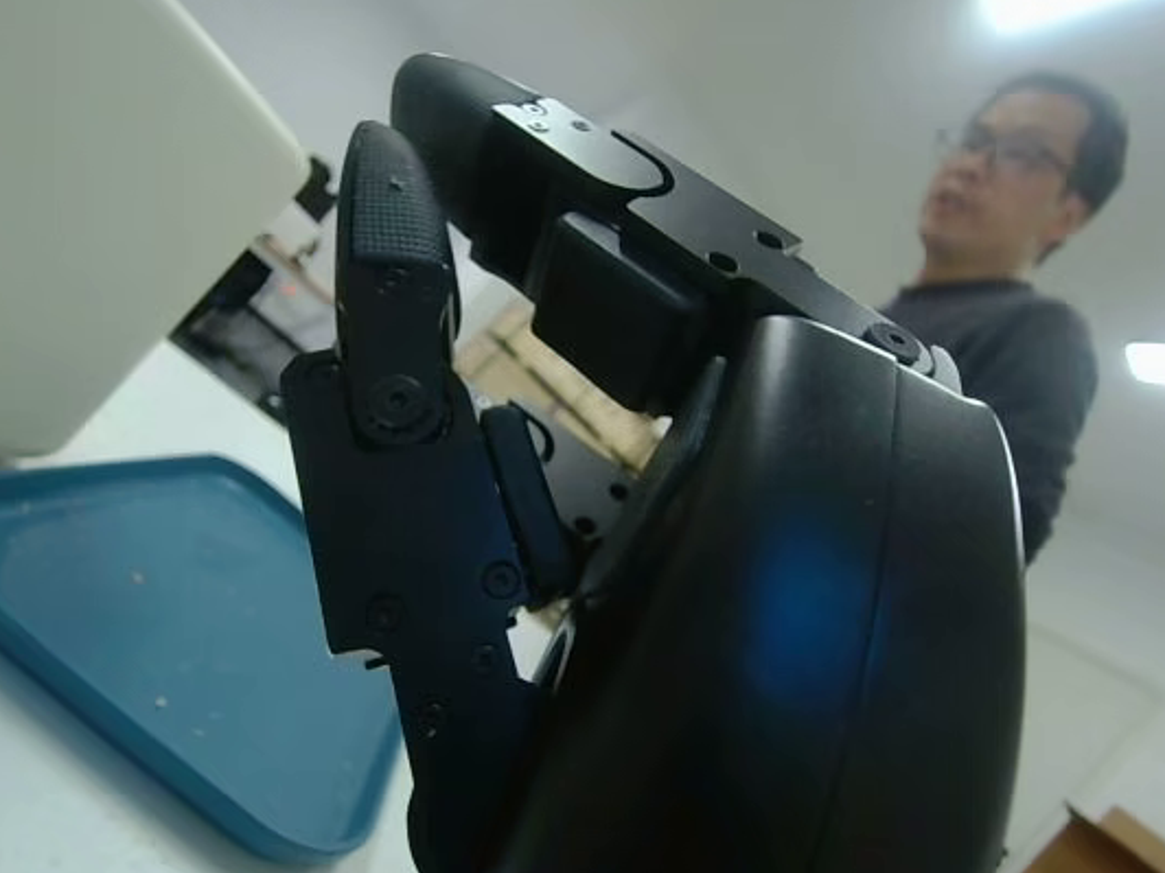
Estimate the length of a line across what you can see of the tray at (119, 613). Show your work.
Physical span ≈ 18.2 cm
Edge pixels: (17, 470), (389, 779)
Span in pixels = √((389 - 17)² + (779 - 470)²) = 484 px
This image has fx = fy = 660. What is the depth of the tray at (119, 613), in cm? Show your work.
Distance from the camera = focal length × physical span / span in pixels = 660 × 18.2 / 484 = 24.8 cm
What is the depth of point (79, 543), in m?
0.24
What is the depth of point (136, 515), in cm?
28.9
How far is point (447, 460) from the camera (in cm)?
7.7
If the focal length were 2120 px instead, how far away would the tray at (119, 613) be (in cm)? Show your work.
Distance from the camera = focal length × physical span / span in pixels = 2120 × 18.2 / 484 = 79.7 cm
